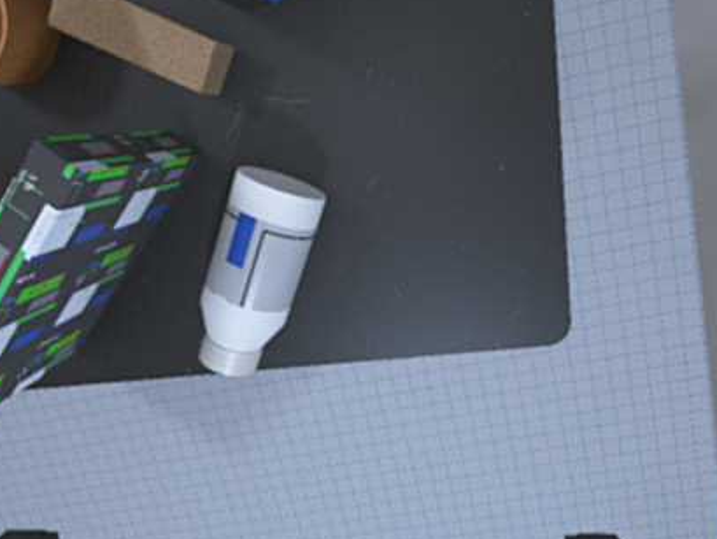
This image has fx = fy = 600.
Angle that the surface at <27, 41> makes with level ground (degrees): 88 degrees
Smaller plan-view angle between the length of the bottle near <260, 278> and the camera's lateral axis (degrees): 71 degrees
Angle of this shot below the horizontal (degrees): 74 degrees
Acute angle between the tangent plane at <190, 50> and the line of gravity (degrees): 90 degrees
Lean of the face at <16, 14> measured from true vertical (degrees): 1 degree
